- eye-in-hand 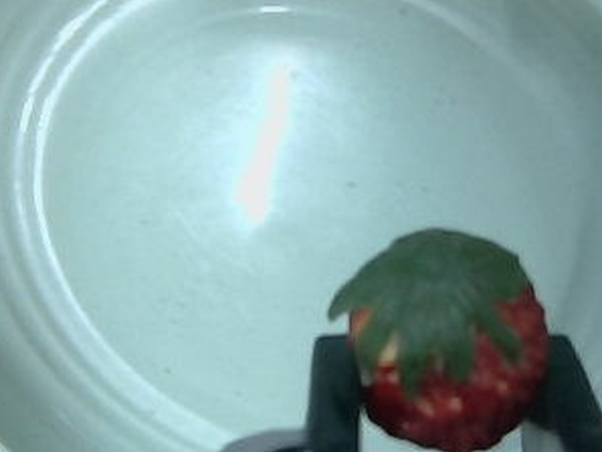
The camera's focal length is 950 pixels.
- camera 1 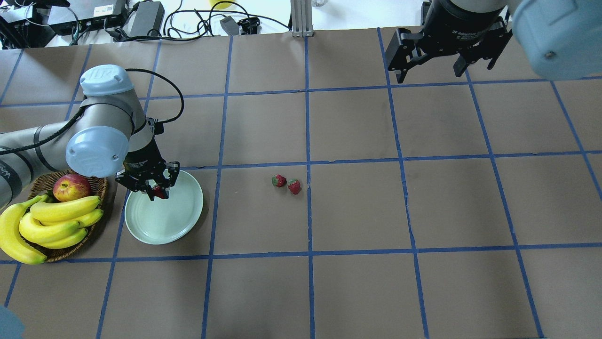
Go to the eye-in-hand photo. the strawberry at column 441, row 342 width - 0.028 meters.
